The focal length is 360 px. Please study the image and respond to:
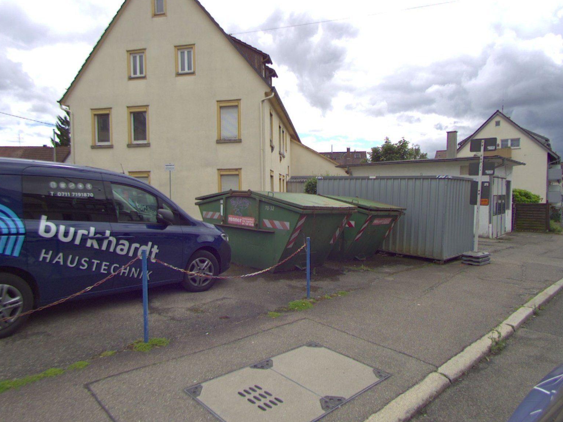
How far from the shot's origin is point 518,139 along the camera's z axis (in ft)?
156

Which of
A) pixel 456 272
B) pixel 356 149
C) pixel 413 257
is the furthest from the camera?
pixel 356 149

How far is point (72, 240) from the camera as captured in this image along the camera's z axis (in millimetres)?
3914

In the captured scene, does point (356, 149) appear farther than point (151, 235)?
Yes

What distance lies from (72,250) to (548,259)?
1223 centimetres

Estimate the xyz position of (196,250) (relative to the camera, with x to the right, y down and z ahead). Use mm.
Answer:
(-1307, 584, 5479)

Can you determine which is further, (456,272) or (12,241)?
(456,272)

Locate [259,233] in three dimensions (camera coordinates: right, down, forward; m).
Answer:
(-0.46, 0.43, 7.36)

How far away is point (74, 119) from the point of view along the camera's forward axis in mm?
17609

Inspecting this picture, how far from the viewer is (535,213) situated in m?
26.0

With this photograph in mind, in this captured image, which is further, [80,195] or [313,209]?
[313,209]

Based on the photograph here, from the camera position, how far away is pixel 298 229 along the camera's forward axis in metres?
6.79

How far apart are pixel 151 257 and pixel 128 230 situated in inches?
19.3

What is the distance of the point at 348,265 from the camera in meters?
8.16

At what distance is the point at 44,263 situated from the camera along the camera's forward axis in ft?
12.0

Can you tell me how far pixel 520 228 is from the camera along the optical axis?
2597cm

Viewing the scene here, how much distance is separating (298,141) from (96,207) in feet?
83.5

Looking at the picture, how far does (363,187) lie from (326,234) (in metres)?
3.77

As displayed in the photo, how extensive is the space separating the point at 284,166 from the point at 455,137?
1122cm

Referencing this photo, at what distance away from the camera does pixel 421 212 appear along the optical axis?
9.73 meters

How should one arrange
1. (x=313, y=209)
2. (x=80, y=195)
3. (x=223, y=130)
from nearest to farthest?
(x=80, y=195) → (x=313, y=209) → (x=223, y=130)

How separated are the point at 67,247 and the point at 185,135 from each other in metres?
13.9

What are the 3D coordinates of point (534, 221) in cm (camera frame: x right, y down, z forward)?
(1703, 69, 2598)
